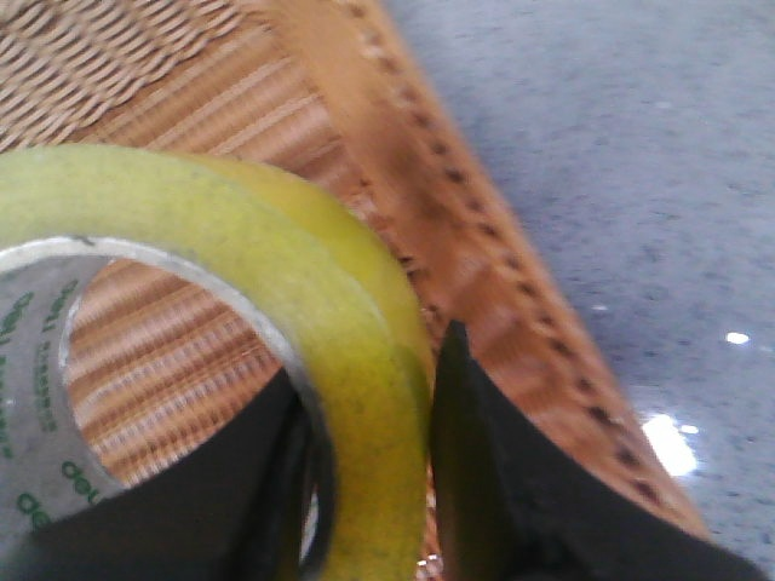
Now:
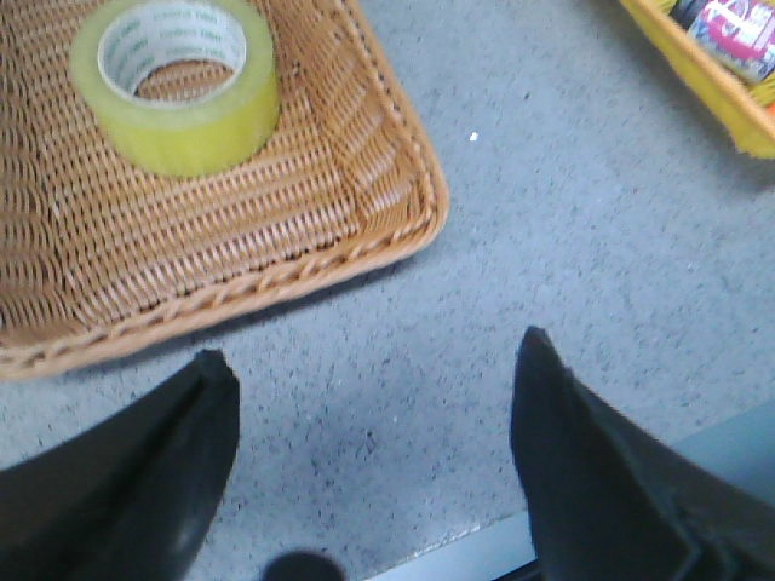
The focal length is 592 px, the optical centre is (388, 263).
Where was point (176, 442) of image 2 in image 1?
on the gripper
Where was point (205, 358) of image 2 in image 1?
on the gripper
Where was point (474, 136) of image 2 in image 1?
[737, 341]
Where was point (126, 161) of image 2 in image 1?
hidden
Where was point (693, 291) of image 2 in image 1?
out of view
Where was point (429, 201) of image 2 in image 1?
out of view
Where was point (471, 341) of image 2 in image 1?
out of view
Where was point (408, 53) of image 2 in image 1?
[594, 184]
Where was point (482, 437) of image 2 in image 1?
out of view
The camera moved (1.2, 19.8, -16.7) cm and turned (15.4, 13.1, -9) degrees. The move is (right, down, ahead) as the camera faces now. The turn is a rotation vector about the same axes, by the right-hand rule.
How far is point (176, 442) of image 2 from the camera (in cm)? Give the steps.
In image 1: it moves with the camera, so can't triangulate
Depth by eye: about 8.7 cm
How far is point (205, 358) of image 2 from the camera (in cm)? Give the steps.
In image 1: it moves with the camera, so can't triangulate
Depth by eye: about 10.3 cm
